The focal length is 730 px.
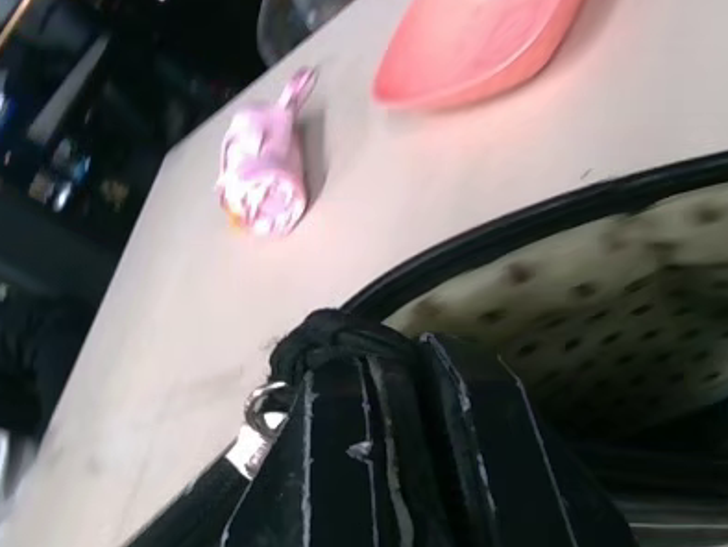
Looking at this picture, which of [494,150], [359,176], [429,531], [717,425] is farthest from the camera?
[359,176]

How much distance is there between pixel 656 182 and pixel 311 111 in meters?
0.468

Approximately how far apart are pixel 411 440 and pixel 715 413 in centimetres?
11.9

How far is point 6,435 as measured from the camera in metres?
0.966

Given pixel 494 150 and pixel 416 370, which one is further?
pixel 494 150

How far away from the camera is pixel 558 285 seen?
0.393 feet

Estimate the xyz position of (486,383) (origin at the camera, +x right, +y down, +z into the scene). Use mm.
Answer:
(13, 12, 78)

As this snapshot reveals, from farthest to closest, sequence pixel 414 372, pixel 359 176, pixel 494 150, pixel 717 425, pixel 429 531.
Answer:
1. pixel 359 176
2. pixel 494 150
3. pixel 717 425
4. pixel 414 372
5. pixel 429 531

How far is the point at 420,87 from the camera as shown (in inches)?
16.60

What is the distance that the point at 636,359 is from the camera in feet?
0.469

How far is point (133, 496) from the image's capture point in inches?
18.17

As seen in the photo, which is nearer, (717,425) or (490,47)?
(717,425)

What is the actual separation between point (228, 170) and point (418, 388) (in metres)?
0.435

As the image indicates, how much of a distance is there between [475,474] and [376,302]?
0.155 feet

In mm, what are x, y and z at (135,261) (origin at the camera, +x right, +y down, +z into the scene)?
(-235, -12, 738)

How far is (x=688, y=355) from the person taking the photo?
0.503 ft

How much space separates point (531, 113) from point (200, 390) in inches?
10.41

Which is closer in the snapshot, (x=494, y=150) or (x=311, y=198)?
(x=494, y=150)

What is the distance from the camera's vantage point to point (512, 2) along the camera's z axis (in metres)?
0.408

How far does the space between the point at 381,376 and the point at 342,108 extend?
1.524ft

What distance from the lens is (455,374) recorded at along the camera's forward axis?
0.080 m

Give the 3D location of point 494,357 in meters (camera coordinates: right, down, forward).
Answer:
(0.015, 0.010, 0.085)

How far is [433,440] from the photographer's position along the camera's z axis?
2.90 inches
